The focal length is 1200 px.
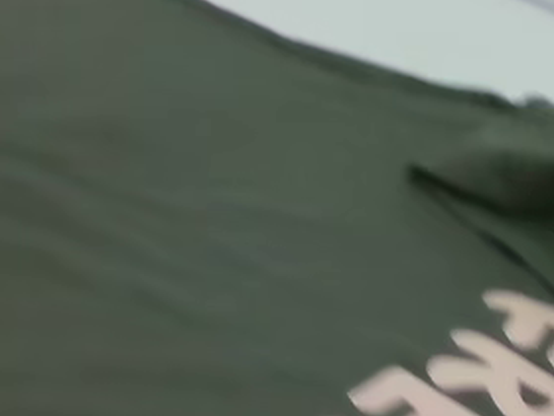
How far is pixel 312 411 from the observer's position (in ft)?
1.25

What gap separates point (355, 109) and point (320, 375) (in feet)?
0.78

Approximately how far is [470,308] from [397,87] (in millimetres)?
239

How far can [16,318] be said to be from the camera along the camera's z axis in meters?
0.40

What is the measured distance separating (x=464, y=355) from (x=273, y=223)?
0.338 feet

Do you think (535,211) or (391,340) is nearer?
(391,340)

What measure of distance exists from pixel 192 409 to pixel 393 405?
69 mm

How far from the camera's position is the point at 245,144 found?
0.56m

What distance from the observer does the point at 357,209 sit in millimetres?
519

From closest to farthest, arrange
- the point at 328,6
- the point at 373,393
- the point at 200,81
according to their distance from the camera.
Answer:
the point at 373,393, the point at 200,81, the point at 328,6

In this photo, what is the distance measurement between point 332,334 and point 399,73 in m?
0.30

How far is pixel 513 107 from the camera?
26.80 inches

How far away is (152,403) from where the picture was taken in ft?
1.21

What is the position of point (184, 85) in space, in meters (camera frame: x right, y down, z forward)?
(-0.047, -0.062, 0.611)

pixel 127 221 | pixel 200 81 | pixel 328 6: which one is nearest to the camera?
pixel 127 221

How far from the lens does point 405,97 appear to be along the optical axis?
0.67 m

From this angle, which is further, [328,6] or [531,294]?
[328,6]

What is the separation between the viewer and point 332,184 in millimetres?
536

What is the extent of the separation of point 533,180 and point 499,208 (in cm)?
2.1

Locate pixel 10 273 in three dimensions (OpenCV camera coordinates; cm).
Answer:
(-9.1, 2.2, 41.9)

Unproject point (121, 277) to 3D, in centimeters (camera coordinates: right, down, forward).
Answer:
(-5.5, 2.5, 43.2)

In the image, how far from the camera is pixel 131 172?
507mm

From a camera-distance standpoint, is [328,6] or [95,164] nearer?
[95,164]
